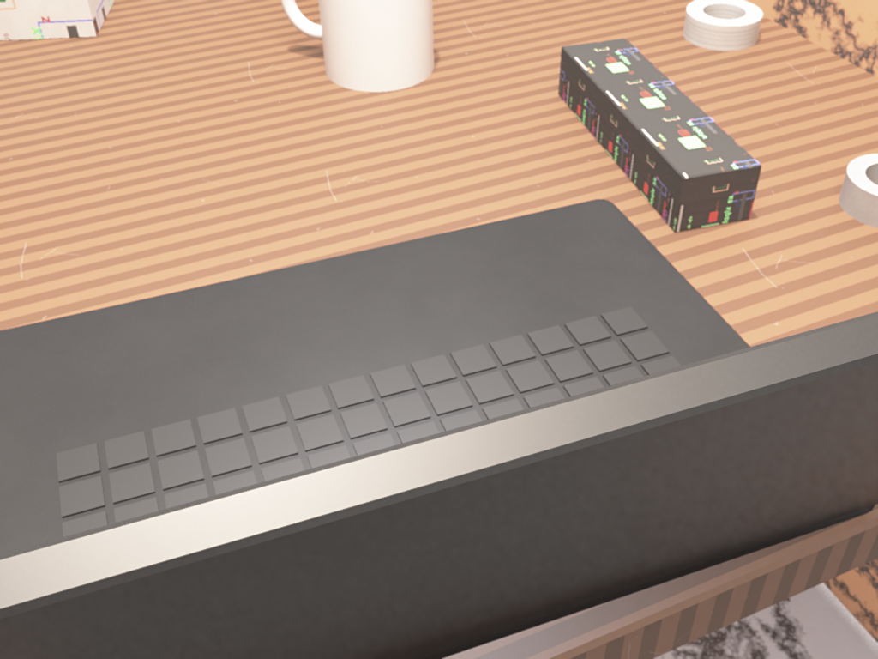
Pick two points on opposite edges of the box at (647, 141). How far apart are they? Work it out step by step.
Physical size ≈ 5.7 cm
Edge pixels: (622, 169), (688, 98)
Apparent size = √((688 − 622)² + (169 − 98)²) = 97 px
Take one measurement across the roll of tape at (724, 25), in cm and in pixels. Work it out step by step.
Physical size ≈ 5.4 cm
Edge pixels: (684, 25), (760, 25)
Apparent size = 760 − 684 = 76 px
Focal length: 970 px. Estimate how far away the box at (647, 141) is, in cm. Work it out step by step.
Distance = focal length × physical size ÷ apparent size = 970 × 5.7 ÷ 97 = 57.0 cm
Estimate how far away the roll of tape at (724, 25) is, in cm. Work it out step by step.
Distance = focal length × physical size ÷ apparent size = 970 × 5.4 ÷ 76 = 68.9 cm
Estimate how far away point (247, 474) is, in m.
0.382
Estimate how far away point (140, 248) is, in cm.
52.7
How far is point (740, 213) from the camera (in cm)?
53.3
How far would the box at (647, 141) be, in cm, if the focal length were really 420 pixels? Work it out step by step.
Distance = focal length × physical size ÷ apparent size = 420 × 5.7 ÷ 97 = 24.7 cm
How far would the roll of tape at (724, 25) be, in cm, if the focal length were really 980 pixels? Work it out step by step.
Distance = focal length × physical size ÷ apparent size = 980 × 5.4 ÷ 76 = 69.6 cm
